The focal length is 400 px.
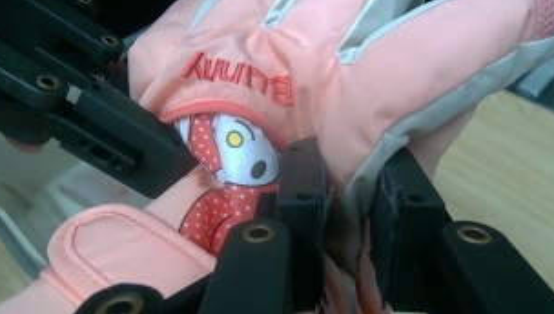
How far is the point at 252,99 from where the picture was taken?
0.097 metres

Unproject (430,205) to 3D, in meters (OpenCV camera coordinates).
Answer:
(0.029, 0.009, 0.071)

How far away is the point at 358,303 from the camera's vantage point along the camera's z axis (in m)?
0.094

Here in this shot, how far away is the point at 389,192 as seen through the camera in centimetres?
8.0

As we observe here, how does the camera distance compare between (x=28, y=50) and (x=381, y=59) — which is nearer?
(x=381, y=59)

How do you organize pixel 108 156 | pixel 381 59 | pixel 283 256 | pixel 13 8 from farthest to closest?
pixel 13 8 > pixel 108 156 > pixel 381 59 > pixel 283 256

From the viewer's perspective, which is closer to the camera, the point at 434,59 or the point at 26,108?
the point at 434,59

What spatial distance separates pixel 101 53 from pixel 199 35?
5.2 centimetres

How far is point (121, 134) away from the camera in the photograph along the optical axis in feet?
0.353

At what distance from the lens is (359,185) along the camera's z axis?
0.091 metres

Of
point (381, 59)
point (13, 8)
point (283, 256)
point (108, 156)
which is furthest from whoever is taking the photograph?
point (13, 8)

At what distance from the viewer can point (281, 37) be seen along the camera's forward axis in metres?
0.099

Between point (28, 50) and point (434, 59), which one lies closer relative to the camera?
point (434, 59)

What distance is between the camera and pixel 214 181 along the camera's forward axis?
0.323 feet

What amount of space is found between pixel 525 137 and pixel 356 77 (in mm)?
377

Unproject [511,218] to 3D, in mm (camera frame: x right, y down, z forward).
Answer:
(203, 53, 328)

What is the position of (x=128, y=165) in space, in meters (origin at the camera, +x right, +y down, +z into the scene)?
(-0.036, 0.002, 0.100)

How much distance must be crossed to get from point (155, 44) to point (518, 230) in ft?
1.079

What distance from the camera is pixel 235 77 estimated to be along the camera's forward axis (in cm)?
9.7

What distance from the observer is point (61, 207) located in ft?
1.175

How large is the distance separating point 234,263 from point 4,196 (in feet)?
1.204

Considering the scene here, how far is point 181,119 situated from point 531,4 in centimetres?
8.3

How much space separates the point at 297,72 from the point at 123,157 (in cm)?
4.9
